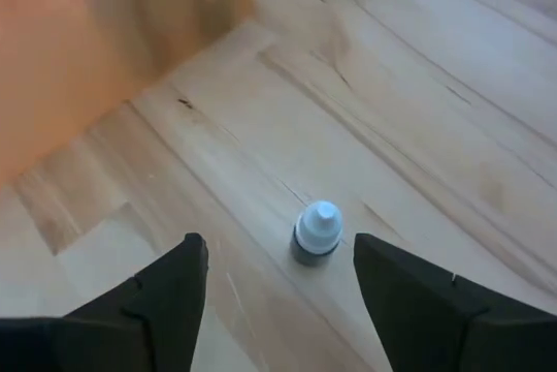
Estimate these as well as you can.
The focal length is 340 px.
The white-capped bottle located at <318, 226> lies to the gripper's right.
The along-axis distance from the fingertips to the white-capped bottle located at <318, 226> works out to 1 centimetre.
